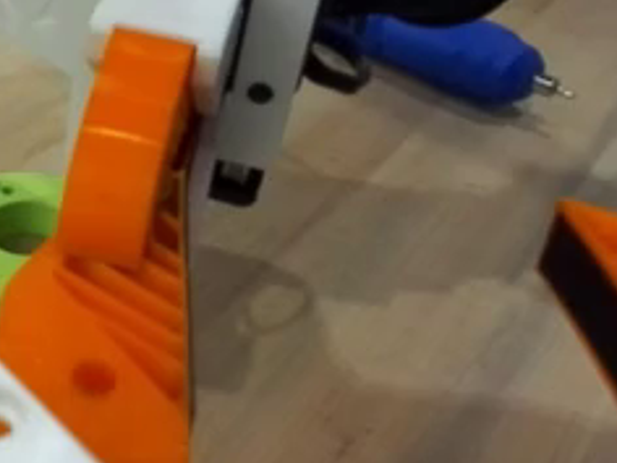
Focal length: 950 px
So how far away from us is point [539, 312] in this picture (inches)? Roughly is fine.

Its depth is about 18 inches.

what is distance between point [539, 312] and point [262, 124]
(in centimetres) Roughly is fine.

Close to 23 centimetres.

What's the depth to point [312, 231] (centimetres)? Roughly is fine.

Roughly 46 centimetres from the viewpoint.

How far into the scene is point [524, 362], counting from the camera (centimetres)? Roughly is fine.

The camera is 42 centimetres from point [524, 362].

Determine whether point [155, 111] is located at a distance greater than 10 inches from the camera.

no

